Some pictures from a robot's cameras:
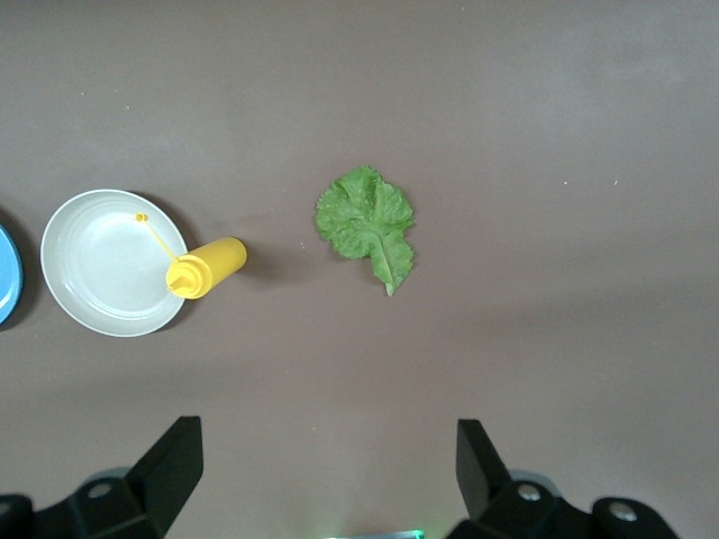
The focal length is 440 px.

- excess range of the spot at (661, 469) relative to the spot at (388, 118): 9.5 cm
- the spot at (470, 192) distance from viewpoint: 56.6 cm
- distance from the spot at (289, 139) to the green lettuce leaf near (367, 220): 14.5 cm
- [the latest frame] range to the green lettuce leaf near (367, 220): 56.0 cm
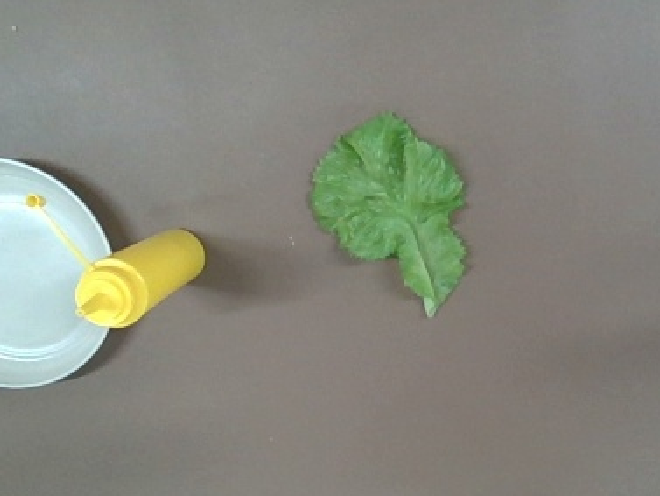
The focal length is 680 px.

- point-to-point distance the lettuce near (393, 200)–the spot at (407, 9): 15.2 cm
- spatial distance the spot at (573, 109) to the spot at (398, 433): 32.0 cm
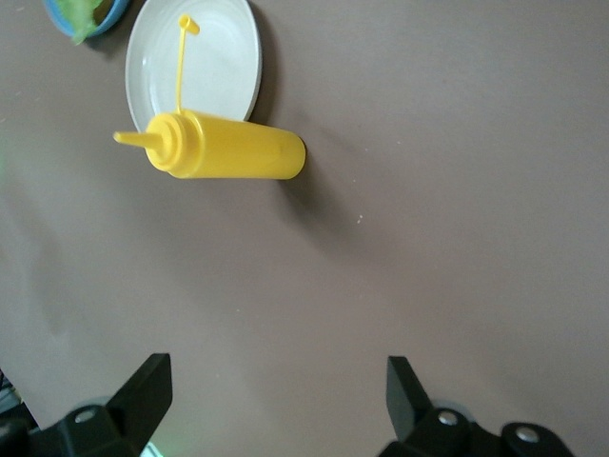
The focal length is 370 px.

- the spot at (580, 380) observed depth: 26.8 cm
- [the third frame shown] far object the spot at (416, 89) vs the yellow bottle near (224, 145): The spot at (416, 89)
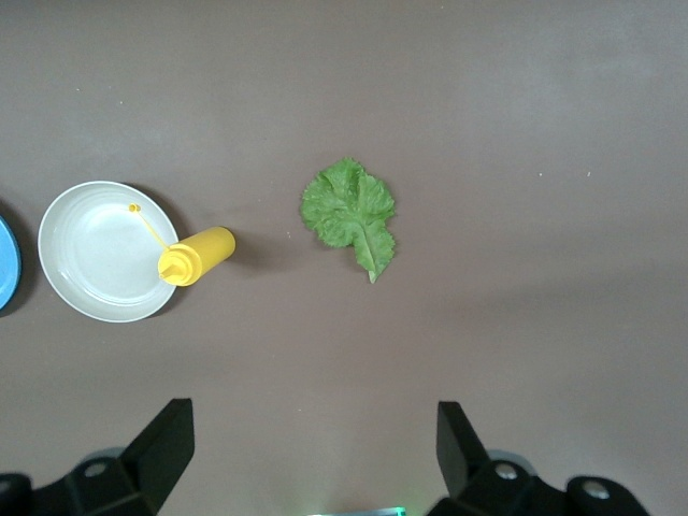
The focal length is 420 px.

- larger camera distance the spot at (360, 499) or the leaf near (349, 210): The spot at (360, 499)
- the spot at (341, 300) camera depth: 60.4 cm
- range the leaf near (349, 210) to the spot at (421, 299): 16.7 cm
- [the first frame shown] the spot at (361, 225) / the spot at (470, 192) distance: 14.8 cm
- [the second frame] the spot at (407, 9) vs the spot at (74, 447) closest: The spot at (407, 9)
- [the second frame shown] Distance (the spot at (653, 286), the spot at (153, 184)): 43.8 cm
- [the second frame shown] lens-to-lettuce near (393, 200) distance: 55.8 cm
